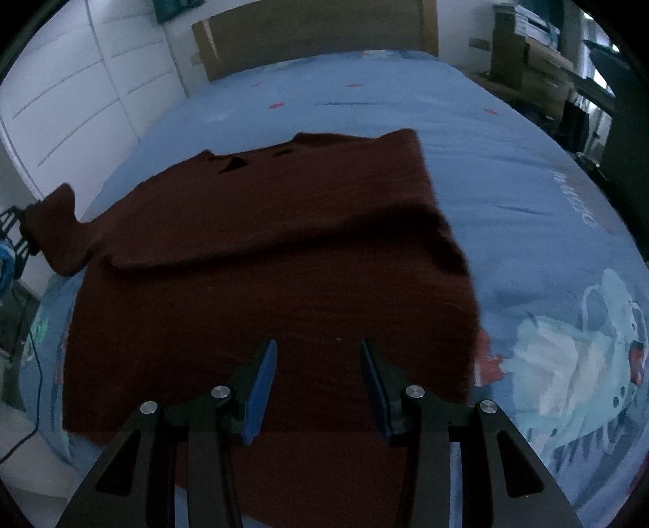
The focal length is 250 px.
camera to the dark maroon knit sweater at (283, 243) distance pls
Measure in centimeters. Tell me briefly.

That's 21.8 centimeters.

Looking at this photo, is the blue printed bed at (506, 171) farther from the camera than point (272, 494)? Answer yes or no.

Yes.

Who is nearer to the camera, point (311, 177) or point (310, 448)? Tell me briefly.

Point (310, 448) is nearer.

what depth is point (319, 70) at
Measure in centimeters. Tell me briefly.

73.3 centimeters.

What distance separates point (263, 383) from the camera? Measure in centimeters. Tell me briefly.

9.1 centimeters or so.

